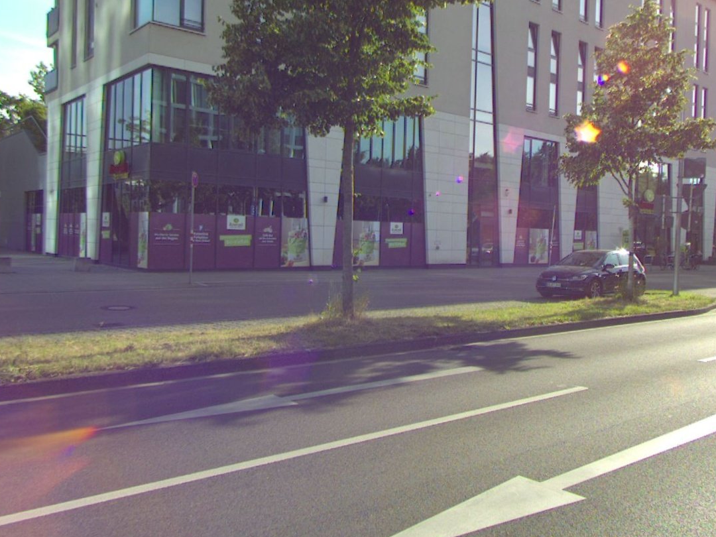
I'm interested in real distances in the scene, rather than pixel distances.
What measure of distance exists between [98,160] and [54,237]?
22.2 ft

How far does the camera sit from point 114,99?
24.5 metres

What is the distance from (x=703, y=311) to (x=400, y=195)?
50.4ft

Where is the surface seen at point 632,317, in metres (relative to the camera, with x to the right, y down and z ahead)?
(5.75, 0.99, 13.90)

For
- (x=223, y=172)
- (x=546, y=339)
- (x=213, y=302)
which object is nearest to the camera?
(x=546, y=339)

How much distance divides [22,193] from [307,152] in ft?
59.7

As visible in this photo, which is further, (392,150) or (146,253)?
(392,150)

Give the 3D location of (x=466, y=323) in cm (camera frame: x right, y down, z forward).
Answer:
(180, 88, 1098)

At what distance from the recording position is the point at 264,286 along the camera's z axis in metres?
19.6

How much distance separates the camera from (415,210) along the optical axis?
99.1 feet

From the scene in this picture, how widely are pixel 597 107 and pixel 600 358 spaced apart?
1050 cm

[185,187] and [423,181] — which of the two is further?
[423,181]

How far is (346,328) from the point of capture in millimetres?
10089

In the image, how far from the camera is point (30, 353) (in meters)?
7.52

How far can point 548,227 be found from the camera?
36.8m

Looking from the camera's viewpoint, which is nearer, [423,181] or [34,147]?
[423,181]

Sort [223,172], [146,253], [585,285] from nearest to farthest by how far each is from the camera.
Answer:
[585,285], [146,253], [223,172]

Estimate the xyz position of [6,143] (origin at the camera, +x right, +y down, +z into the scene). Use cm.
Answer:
(-2042, -698, 3777)

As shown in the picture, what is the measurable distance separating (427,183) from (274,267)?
8.92 m

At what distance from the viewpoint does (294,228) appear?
25.9 m

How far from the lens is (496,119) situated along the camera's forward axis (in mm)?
33296

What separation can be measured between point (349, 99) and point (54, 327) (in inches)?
254

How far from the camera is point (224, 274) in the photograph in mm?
22270
